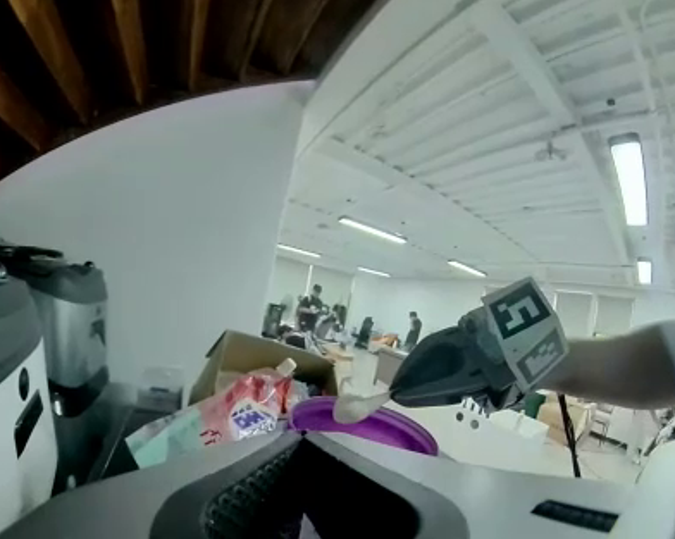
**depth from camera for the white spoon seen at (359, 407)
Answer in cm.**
27.4 cm

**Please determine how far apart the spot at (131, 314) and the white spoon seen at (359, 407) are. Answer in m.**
1.285 m

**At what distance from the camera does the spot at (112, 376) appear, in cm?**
94.7 cm

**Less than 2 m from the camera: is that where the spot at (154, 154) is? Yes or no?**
Yes

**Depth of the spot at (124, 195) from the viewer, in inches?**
40.5 in

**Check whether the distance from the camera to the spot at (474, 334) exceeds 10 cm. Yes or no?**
Yes

